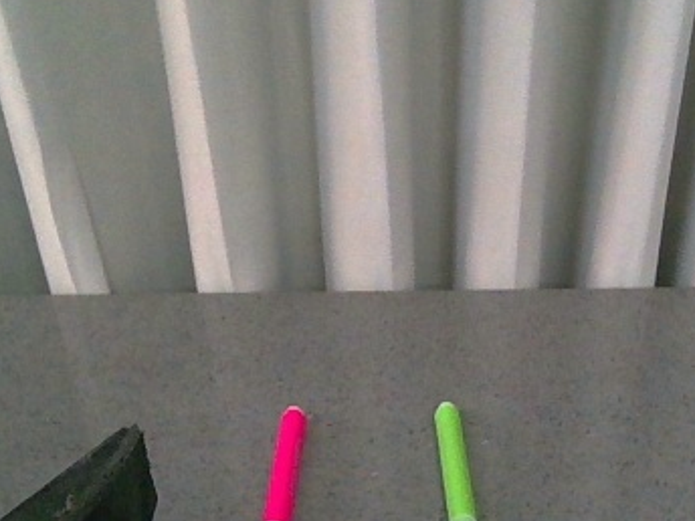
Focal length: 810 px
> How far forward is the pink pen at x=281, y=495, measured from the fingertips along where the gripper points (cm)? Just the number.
25.3
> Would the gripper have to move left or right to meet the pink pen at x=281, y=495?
left
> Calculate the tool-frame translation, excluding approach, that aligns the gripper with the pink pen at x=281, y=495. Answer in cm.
left: 7.6 and down: 26.4
